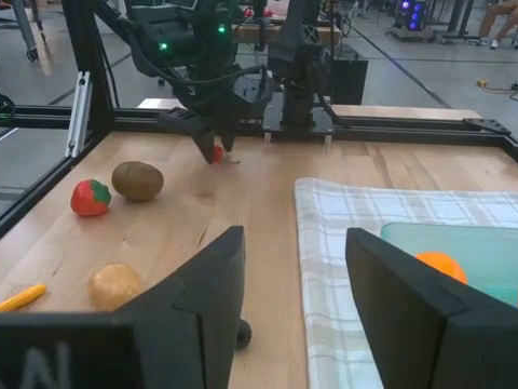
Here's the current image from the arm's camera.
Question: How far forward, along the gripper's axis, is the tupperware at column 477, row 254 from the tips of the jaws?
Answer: 7.4 inches.

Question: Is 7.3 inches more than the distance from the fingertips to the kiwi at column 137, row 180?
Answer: No

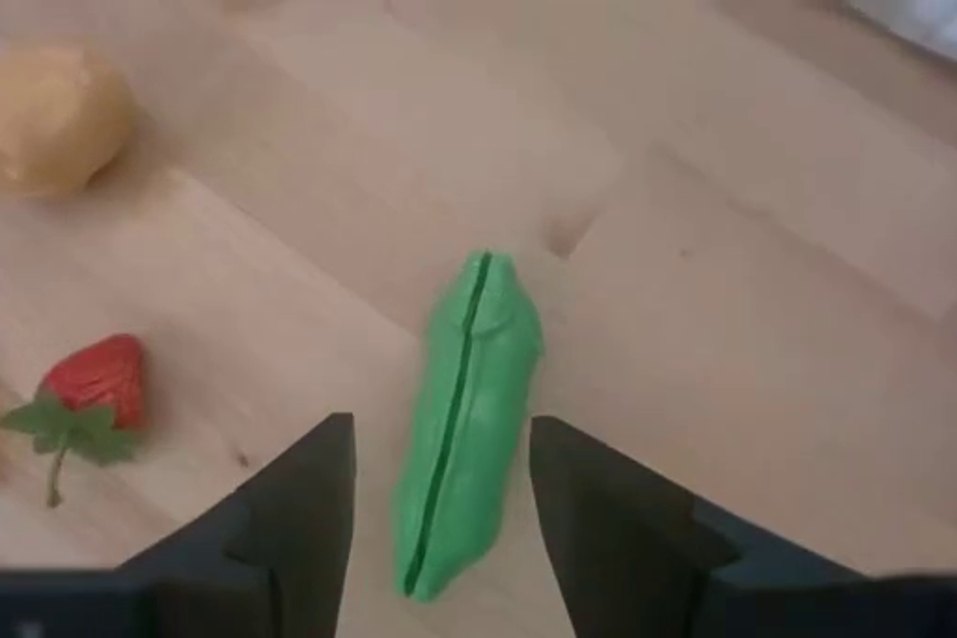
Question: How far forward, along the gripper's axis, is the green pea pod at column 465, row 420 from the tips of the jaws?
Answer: 2.0 inches.

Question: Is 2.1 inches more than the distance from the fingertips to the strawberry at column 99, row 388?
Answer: No

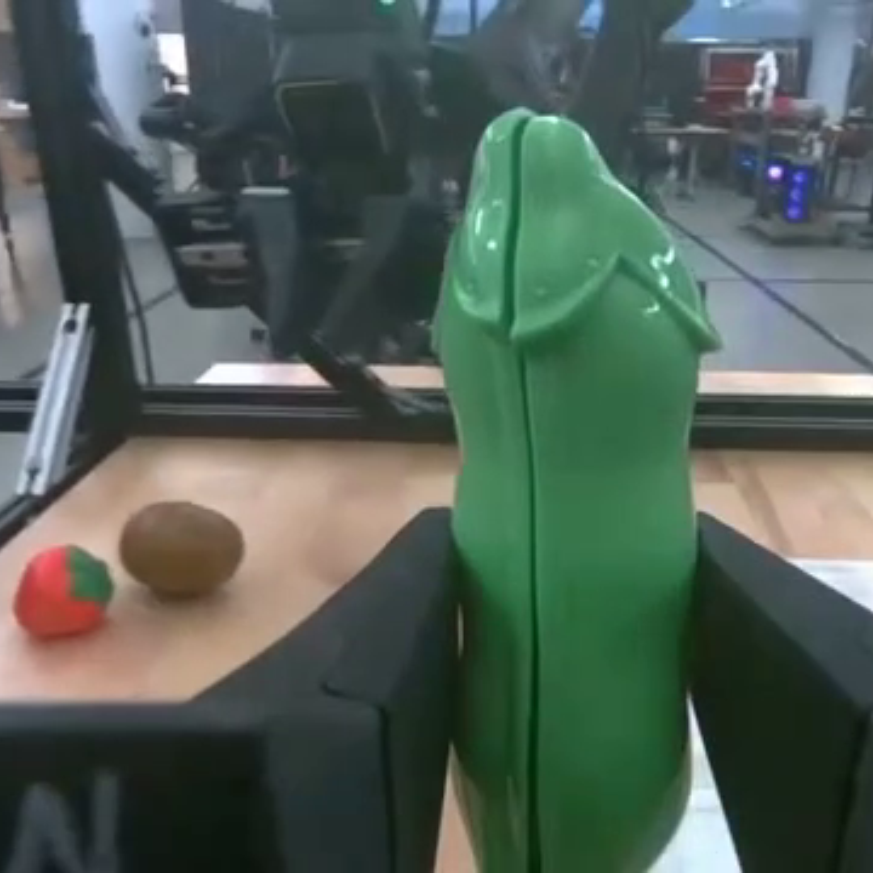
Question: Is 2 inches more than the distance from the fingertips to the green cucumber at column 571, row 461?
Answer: Yes

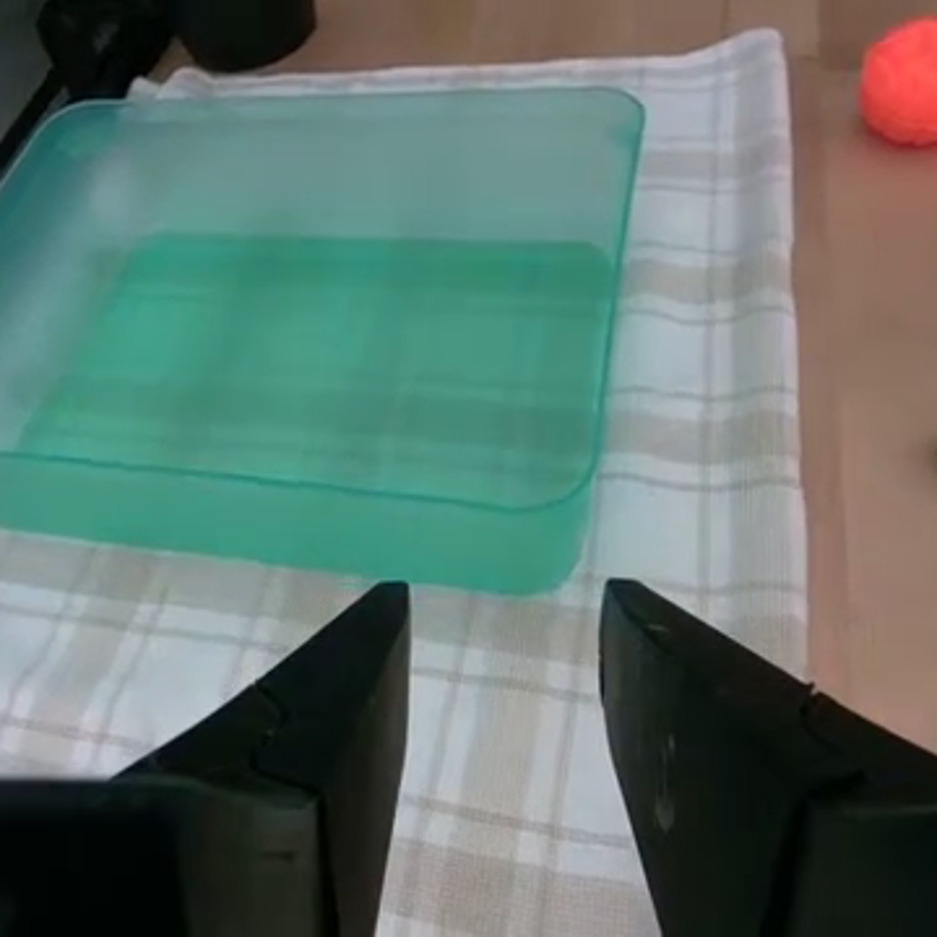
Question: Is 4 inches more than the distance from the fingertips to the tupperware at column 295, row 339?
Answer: No

